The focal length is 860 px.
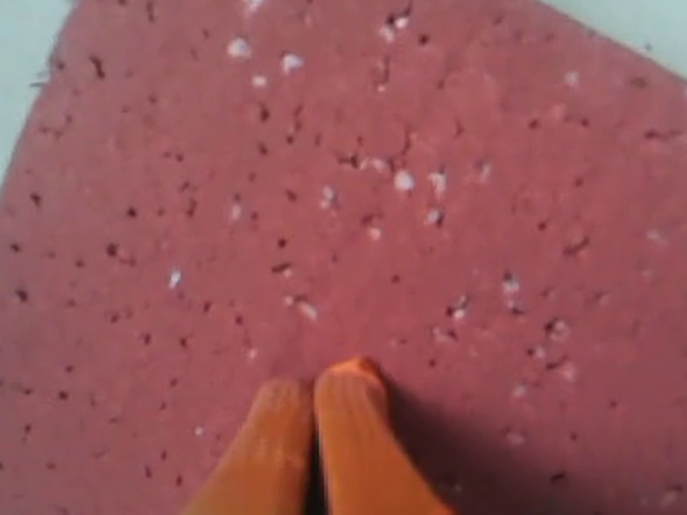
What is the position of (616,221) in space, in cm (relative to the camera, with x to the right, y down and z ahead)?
(3.4, -0.5, 11.0)

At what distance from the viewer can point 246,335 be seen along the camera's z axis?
12.9cm

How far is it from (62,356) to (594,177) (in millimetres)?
85

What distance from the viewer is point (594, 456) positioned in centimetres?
12.0

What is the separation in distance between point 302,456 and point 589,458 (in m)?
0.046

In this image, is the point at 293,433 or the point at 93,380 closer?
the point at 293,433

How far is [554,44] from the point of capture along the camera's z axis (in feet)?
0.348

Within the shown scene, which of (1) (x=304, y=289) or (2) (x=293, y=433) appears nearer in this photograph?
(2) (x=293, y=433)

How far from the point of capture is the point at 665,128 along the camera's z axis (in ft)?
0.347

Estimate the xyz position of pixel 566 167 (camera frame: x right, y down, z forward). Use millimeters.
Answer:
(28, -11, 110)

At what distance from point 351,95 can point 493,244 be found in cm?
2.7

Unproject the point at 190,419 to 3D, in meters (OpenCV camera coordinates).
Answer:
(-0.024, 0.025, 0.135)

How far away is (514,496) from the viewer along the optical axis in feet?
0.411

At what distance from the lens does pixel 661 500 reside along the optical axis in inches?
4.72

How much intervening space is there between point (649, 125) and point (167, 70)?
6.4cm

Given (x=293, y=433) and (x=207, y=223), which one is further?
(x=207, y=223)

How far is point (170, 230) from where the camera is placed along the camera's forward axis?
12.6cm

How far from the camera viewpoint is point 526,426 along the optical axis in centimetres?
12.2

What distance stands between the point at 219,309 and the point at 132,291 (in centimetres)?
1.4

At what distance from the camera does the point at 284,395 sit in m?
0.109

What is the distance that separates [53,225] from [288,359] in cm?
4.1
